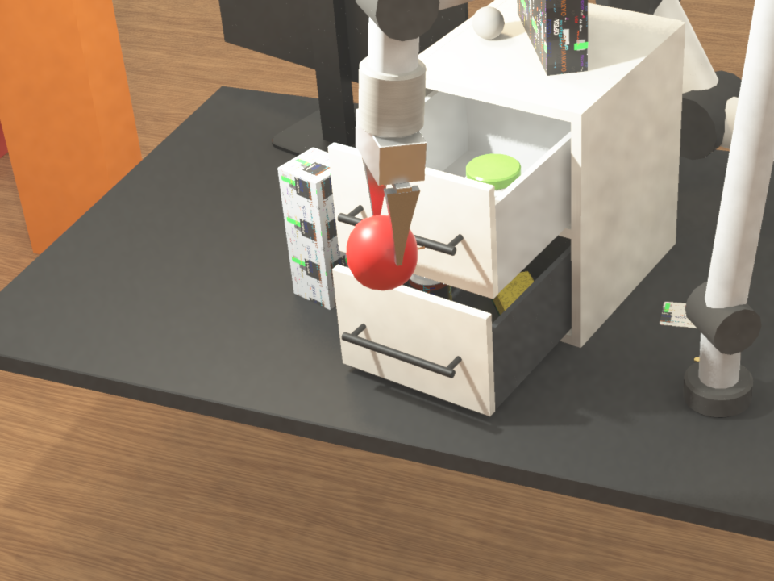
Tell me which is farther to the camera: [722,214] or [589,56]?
[589,56]

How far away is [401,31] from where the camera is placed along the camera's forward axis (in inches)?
54.38

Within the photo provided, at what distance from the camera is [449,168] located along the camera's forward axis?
199.8 cm

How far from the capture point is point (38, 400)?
121.74 inches

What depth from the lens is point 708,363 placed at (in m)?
1.786

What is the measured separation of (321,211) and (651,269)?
0.484 m

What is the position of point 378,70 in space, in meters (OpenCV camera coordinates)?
(-0.008, -0.213, 1.419)

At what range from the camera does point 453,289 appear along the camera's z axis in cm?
205.2

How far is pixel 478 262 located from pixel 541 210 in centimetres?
12.3

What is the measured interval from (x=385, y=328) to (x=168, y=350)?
0.342 metres

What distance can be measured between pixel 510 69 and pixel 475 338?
0.358m

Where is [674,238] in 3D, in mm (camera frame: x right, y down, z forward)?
(418, -76, 2129)

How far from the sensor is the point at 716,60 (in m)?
4.187

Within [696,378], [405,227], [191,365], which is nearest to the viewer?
[405,227]

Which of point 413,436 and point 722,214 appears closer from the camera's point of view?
point 722,214

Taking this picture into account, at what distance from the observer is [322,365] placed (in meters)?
1.956

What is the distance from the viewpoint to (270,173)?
94.37 inches
